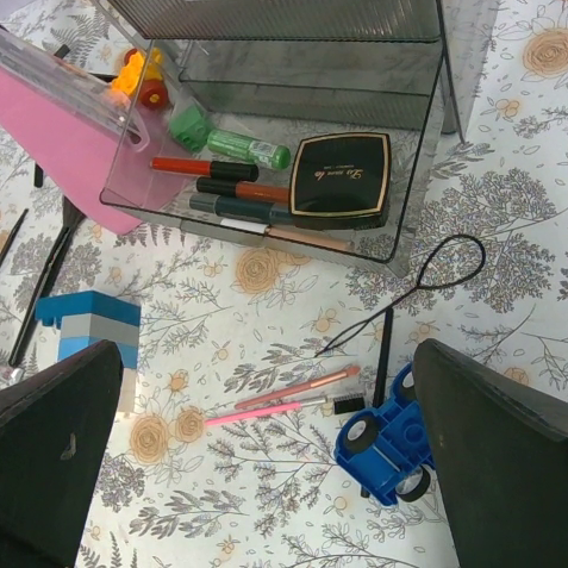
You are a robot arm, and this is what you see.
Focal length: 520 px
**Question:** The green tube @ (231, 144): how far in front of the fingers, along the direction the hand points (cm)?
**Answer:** 25.3

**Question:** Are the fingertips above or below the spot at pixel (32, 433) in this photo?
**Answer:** above

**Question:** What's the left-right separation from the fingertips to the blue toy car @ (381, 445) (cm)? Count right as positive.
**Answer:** +7.1

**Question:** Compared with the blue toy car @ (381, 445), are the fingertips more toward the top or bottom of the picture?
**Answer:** top

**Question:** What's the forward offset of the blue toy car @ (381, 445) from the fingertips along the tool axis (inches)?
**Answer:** 1.9

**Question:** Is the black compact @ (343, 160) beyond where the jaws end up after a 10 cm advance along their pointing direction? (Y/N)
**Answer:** Y

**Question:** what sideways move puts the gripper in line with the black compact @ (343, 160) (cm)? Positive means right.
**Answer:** +5.0

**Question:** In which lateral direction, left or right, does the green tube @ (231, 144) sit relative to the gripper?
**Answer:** left

